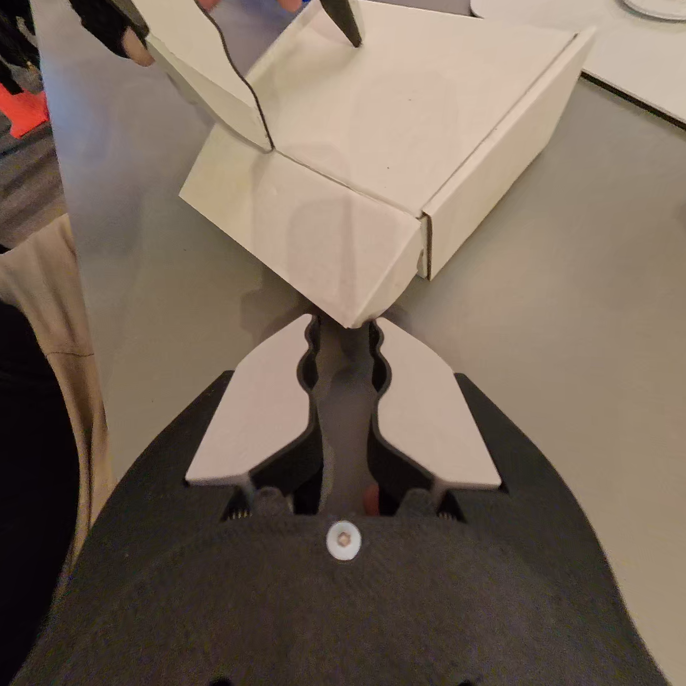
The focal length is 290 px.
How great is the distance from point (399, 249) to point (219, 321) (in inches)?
5.23

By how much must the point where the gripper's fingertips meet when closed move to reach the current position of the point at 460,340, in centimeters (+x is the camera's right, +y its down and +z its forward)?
(6.0, 0.9, 0.4)

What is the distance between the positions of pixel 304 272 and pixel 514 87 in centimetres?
11.5

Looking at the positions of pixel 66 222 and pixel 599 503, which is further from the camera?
pixel 66 222

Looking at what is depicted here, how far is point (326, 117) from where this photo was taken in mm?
145

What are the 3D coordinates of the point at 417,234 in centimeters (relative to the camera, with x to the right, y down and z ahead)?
(3.1, -4.4, 11.7)

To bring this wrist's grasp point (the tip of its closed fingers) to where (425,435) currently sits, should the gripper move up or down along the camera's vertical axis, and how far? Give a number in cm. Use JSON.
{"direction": "down", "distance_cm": 3.4}

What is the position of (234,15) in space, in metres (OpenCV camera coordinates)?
(-0.115, -0.347, 0.305)

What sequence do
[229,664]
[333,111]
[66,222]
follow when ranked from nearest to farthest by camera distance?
[229,664]
[333,111]
[66,222]

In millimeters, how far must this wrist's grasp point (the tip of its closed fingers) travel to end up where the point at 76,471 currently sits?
218

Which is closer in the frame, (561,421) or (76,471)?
(561,421)

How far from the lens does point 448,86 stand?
0.421ft

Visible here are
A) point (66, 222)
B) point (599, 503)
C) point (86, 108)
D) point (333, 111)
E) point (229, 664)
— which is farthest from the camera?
point (86, 108)

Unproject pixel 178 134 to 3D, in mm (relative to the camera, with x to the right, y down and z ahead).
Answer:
(-154, -196, 270)

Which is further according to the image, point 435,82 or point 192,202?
point 192,202

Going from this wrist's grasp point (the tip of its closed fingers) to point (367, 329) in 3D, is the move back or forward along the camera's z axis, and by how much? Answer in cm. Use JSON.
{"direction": "forward", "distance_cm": 2.0}

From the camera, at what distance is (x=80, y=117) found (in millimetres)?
333

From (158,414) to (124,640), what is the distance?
171 mm

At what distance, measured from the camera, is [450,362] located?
0.15 meters

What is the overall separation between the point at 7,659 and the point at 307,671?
0.24 meters

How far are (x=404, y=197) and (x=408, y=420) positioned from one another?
0.299ft

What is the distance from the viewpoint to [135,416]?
18.9 centimetres

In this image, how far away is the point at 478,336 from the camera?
146 mm

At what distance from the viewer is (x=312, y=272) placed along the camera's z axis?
133 millimetres

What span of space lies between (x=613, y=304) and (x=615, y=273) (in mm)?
16

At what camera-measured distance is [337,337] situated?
167mm

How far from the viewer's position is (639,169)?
0.484ft
